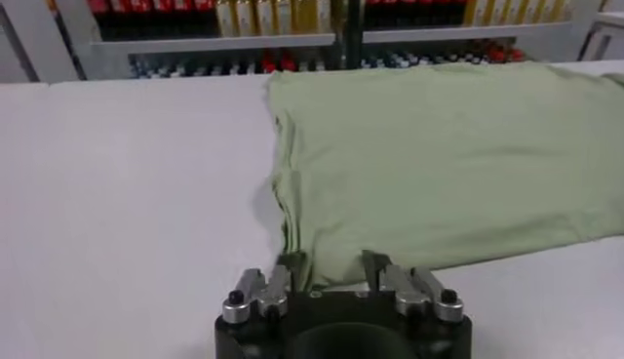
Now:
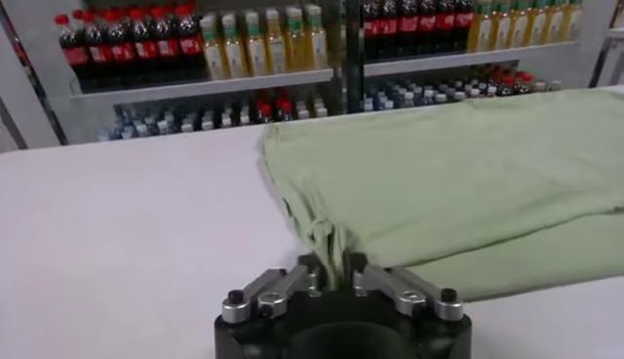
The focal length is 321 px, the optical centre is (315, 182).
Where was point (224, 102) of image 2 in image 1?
[233, 59]
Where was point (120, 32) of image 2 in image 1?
out of view
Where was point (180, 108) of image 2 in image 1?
[191, 62]
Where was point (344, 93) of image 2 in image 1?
[343, 60]
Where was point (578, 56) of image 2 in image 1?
[568, 37]
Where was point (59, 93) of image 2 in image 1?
[82, 39]
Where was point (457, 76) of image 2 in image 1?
[454, 49]
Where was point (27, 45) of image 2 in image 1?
out of view
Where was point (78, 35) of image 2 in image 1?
out of view
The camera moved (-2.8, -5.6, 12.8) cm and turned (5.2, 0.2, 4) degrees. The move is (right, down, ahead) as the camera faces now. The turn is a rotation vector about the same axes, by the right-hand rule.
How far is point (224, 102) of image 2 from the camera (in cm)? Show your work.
Match in image 1: (233, 59)
Lens distortion: small
Corrected for the turn = (233, 59) rotated by (-5.2, -0.2, -4) degrees = (227, 97)
Disparity in y = 97 - 102 = -5 px, too small to triangulate
Depth by eye: about 117.8 cm
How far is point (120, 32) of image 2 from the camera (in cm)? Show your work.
Match in image 1: out of view, so can't triangulate
Depth by eye: about 99.2 cm
